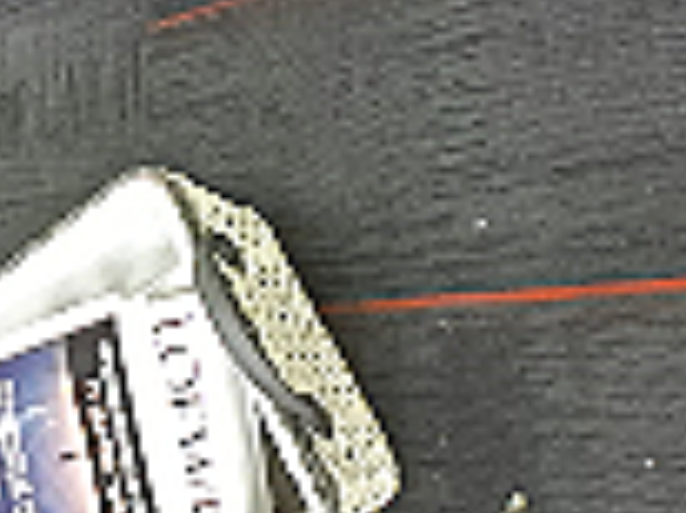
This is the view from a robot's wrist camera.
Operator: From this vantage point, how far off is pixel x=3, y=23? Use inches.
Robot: Around 27.1 in.
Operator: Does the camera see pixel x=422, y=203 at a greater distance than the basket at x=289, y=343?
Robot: Yes
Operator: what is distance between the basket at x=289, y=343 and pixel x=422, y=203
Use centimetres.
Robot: Around 18.0 cm.
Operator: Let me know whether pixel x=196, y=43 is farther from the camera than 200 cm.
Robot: No
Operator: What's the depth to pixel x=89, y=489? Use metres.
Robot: Its depth is about 0.356 m.
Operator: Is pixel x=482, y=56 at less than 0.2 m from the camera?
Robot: No
